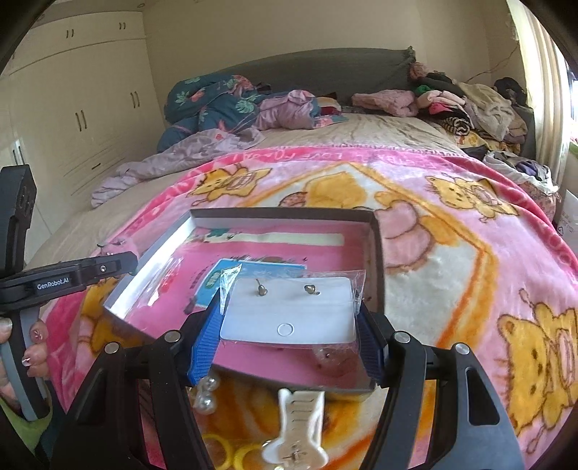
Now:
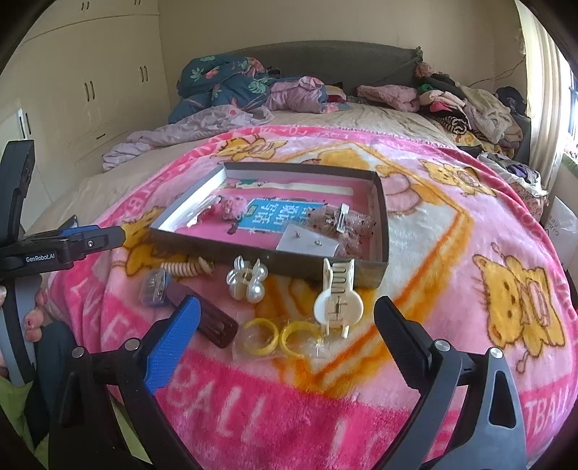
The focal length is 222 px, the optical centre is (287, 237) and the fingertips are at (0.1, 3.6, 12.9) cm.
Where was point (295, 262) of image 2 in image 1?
[250, 379]
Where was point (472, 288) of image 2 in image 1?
[493, 376]
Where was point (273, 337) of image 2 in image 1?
[226, 458]
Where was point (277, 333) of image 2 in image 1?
[229, 456]
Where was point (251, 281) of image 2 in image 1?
[199, 392]
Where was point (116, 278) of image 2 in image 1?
[82, 355]
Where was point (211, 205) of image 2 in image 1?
[172, 272]
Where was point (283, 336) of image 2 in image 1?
[237, 459]
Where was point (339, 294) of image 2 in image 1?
[298, 439]
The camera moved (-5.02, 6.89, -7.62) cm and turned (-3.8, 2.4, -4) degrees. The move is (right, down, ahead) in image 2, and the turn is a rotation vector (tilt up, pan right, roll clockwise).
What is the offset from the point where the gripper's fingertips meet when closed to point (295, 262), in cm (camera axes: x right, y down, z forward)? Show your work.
In image 1: (250, 379)
Lens distortion: too large to triangulate
Estimated depth ≈ 22.1 cm
Right of the camera = (x − centre x) × depth / focal length = (295 − 287) × 22.1 / 222 = 0.8 cm
Down from the camera = (y − centre y) × depth / focal length = (262 − 237) × 22.1 / 222 = 2.5 cm
From the fingertips = (right, down, depth) − fingertips = (0.8, 2.5, 22.1) − (0.1, 3.6, 12.9) = (0.7, -1.1, 9.2) cm
Between the fingers? no
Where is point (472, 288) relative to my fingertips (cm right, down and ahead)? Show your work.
In image 1: (493, 376)
Lens distortion: too large to triangulate
Estimated depth ≈ 19.1 cm
Right of the camera ≈ 22.1 cm
Down from the camera ≈ 6.1 cm
From the fingertips = (right, down, depth) − fingertips = (22.1, 6.1, 19.1) − (0.1, 3.6, 12.9) = (22.0, 2.5, 6.2) cm
Between the fingers? no
